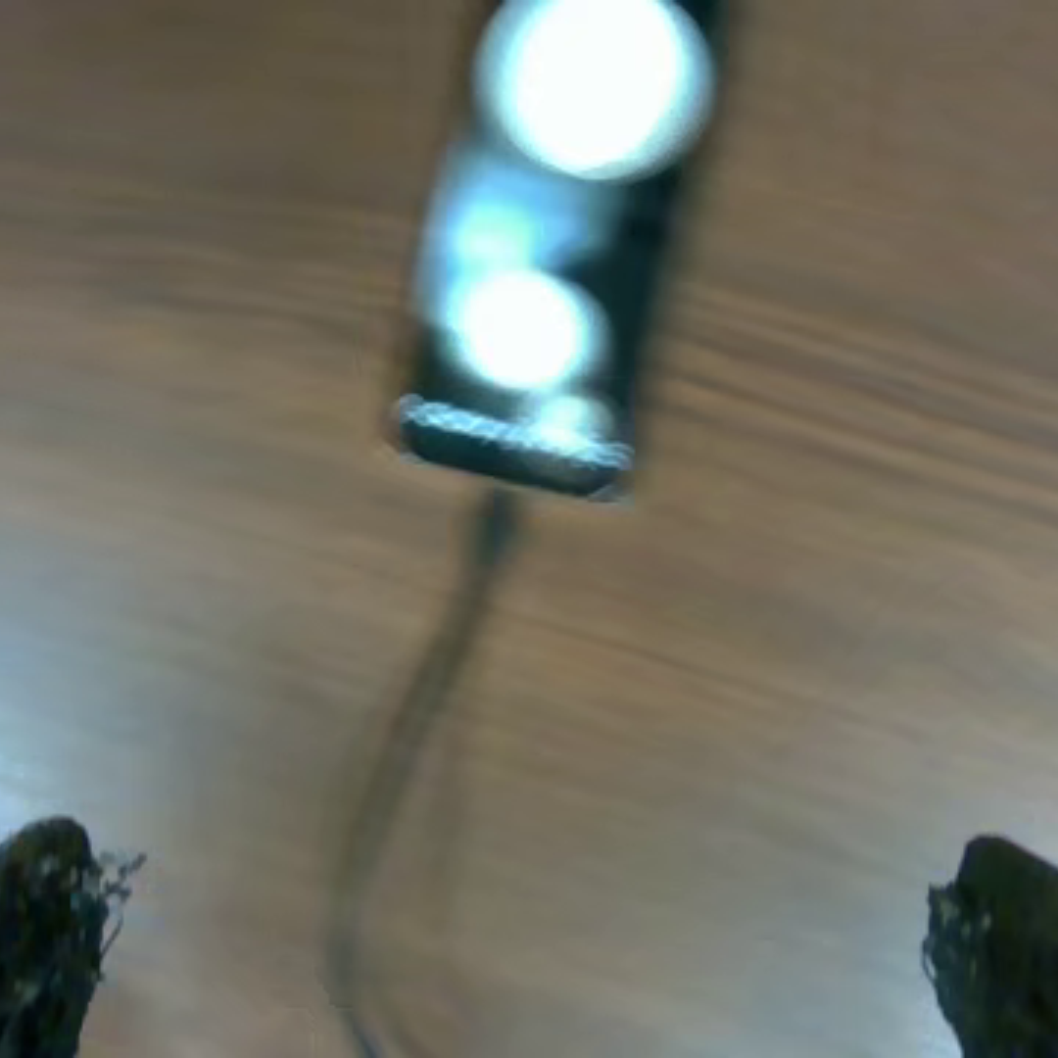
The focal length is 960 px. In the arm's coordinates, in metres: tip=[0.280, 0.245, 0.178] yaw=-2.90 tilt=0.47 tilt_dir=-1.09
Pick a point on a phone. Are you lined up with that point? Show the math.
Phone: at (589, 72)
Spot straight below the gripper: (610, 664)
Error right in the picture ≈ -0.007 m
Error up in the picture ≈ 0.175 m
Picture right, in the arm's axes = (cos(yaw), sin(yaw)) = (cos(-2.90), sin(-2.90)) = (-0.971, -0.239)
Picture up, in the arm's axes = (-sin(yaw), cos(yaw)) = (0.239, -0.971)
Move = error right × picture right + error up × picture up = -0.007 × (-0.971, -0.239) + 0.175 × (0.239, -0.971) = (0.049, -0.168) m
Goal = tip + move = (0.280, 0.245) + (0.049, -0.168) = (0.329, 0.077) m
Length of the move = √(0.049² + (-0.168)²) = 0.175 m
Lined up (within 0.02 m)? 0.175 ≥ 0.02, so no
